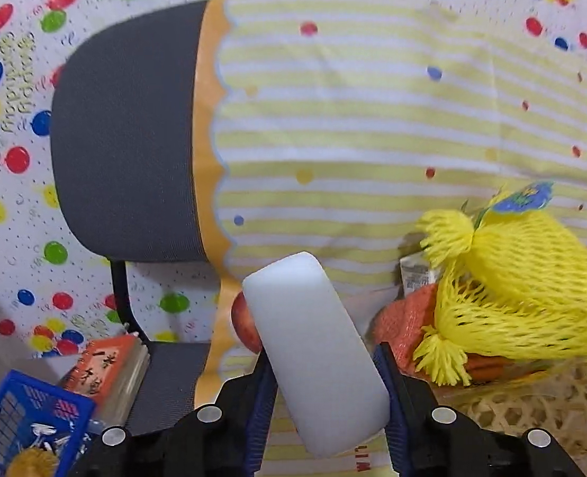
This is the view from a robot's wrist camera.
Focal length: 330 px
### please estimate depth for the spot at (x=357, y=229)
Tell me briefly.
Close to 29.7 cm.

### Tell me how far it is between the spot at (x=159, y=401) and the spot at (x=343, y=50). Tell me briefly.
The distance is about 35.9 cm.

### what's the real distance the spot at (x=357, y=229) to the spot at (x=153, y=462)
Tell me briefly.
About 26.2 cm.

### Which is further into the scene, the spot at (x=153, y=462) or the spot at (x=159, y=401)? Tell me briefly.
The spot at (x=159, y=401), it's more distant.

